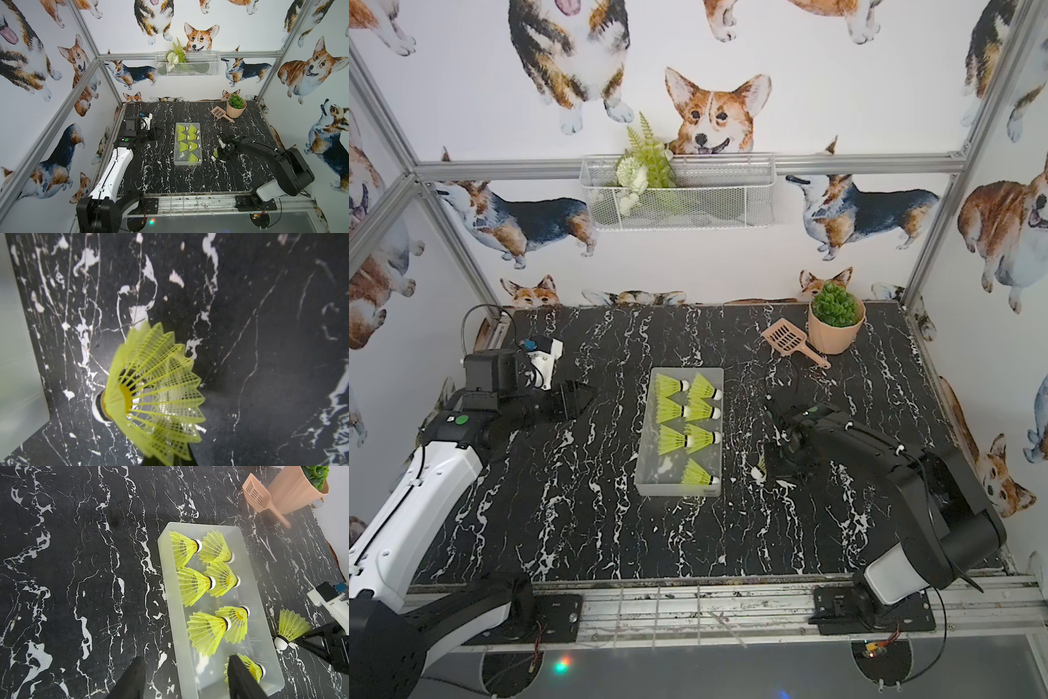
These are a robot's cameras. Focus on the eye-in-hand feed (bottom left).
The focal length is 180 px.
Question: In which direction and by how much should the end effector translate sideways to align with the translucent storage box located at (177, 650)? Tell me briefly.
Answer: Probably 0.016 meters to the left.

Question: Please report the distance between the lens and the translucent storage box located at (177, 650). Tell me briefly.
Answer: Maybe 0.284 meters.

